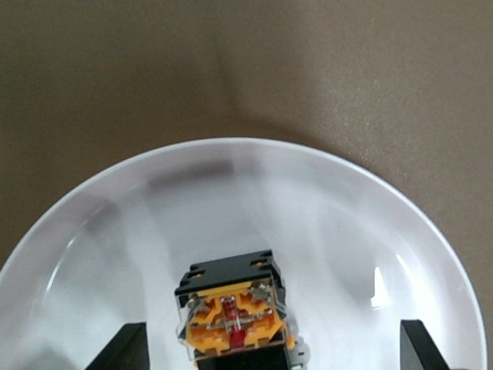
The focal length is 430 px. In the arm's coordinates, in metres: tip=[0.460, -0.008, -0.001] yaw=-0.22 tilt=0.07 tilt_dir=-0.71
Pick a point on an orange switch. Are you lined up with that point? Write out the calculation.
Orange switch: at (234, 331)
Where the gripper would land: (274, 328)
Offset right in the image: about -0.014 m
Offset up in the image: about 0.010 m
Image right, in the arm's axes = (cos(yaw), sin(yaw)) = (cos(-0.22), sin(-0.22)) = (0.976, -0.218)
Image up, in the arm's axes = (-sin(yaw), cos(yaw)) = (0.218, 0.976)
Move = offset right * image right + offset up * image up = -0.014 * (0.976, -0.218) + 0.010 * (0.218, 0.976) = (-0.011, 0.013) m
Target = tip + move = (0.460, -0.008) + (-0.011, 0.013) = (0.449, 0.005) m
Distance to move = sqrt((-0.011)^2 + 0.013^2) = 0.017 m
Lined up (within 0.02 m)? 0.017 < 0.02, so yes
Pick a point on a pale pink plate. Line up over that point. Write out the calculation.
Pale pink plate: at (80, 270)
Where the gripper would land: (274, 328)
Offset right in the image: about -0.073 m
Offset up in the image: about 0.025 m
Image right, in the arm's axes = (cos(yaw), sin(yaw)) = (cos(-0.22), sin(-0.22)) = (0.976, -0.218)
Image up, in the arm's axes = (-sin(yaw), cos(yaw)) = (0.218, 0.976)
Move = offset right * image right + offset up * image up = -0.073 * (0.976, -0.218) + 0.025 * (0.218, 0.976) = (-0.066, 0.040) m
Target = tip + move = (0.460, -0.008) + (-0.066, 0.040) = (0.394, 0.032) m
Distance to move = sqrt((-0.066)^2 + 0.040^2) = 0.077 m
Lined up before the move (within 0.02 m)? 0.077 >= 0.02, so no
